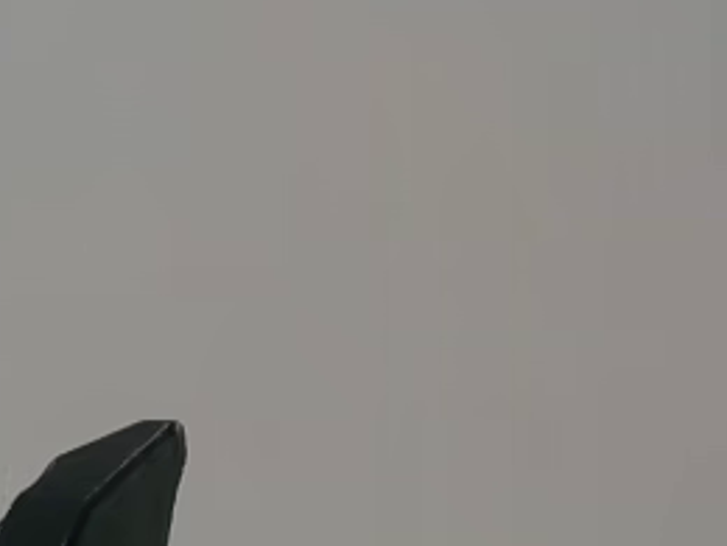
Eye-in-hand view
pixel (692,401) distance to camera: 7.7 inches
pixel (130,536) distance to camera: 4.1 inches
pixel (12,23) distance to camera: 10.6 inches
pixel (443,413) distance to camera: 7.4 inches
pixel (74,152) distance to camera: 9.3 inches
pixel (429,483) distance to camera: 7.1 inches
